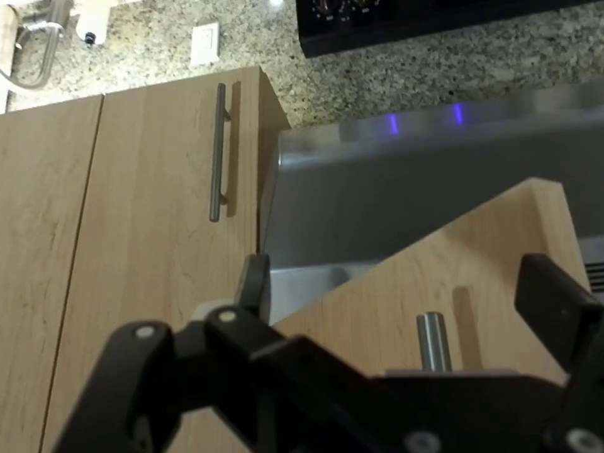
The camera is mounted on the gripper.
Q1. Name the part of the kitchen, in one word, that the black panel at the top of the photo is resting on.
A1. Countertop

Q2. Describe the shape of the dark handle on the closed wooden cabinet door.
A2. It is a long, straight, slim bar.

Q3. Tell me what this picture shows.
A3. A black gripper is in front of light wooden kitchen cabinets, with a stainless steel appliance and a speckled granite countertop behind it.

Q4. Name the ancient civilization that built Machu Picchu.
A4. Machu Picchu was built by the Inca.

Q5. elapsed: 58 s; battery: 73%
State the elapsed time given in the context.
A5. The elapsed time is 58 seconds.

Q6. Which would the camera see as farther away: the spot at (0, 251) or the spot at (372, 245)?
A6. The spot at (0, 251).

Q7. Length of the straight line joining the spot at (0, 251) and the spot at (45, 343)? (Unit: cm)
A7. 17.9cm.

